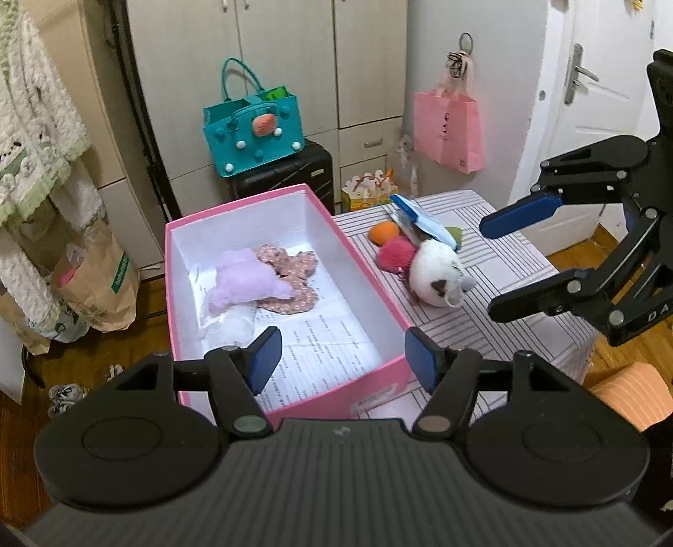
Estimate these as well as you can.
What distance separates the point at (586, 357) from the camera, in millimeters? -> I'd estimate 358 millimeters.
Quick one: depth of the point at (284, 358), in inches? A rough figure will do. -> The depth is 14 inches.
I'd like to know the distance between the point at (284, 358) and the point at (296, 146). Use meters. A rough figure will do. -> Around 0.78 meters, point to point.
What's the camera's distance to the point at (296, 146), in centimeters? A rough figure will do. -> That's 97 centimeters.
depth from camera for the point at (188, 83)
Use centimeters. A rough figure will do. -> About 81 centimeters from the camera.
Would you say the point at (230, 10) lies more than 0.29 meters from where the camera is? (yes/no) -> yes
